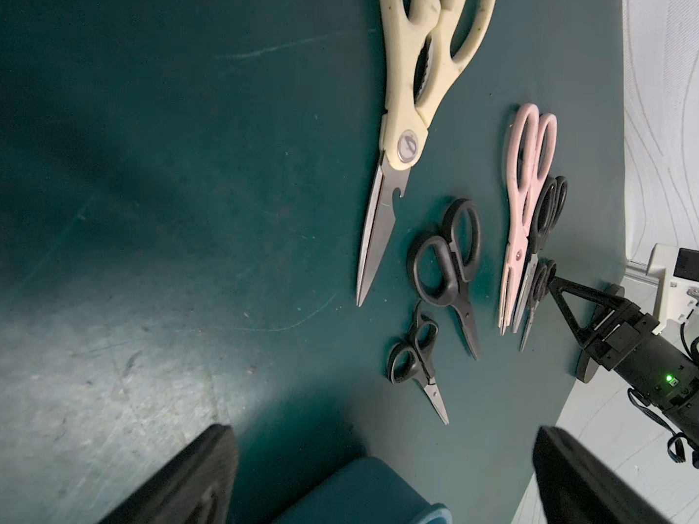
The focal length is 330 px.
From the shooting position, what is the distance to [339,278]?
7.01 inches

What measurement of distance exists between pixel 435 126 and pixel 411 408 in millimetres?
203

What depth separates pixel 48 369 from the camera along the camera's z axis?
0.383 ft

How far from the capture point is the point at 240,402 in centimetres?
16.4

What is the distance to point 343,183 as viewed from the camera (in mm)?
162

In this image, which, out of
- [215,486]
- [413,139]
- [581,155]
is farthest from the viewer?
[581,155]

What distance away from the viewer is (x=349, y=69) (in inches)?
5.74

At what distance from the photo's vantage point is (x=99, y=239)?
0.114m

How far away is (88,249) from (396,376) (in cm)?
18.5

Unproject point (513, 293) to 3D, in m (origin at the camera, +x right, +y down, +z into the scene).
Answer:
(0.166, 0.030, 0.315)

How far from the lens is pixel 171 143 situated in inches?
4.60

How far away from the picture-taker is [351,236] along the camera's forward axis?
0.175 metres

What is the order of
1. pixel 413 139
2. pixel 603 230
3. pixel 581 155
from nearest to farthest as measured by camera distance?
pixel 413 139, pixel 581 155, pixel 603 230

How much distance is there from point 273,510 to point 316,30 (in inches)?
9.29

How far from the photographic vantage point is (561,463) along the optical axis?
77mm

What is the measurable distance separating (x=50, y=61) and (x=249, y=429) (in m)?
0.152

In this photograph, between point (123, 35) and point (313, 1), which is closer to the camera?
point (123, 35)

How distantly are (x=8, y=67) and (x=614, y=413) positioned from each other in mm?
928

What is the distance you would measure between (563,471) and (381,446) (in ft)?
0.657

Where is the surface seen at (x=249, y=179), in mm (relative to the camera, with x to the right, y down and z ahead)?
(-38, -30, 135)

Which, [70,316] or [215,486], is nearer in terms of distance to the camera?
[215,486]

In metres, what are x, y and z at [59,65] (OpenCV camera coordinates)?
(-0.076, -0.049, 0.097)

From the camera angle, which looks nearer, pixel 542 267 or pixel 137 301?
pixel 137 301
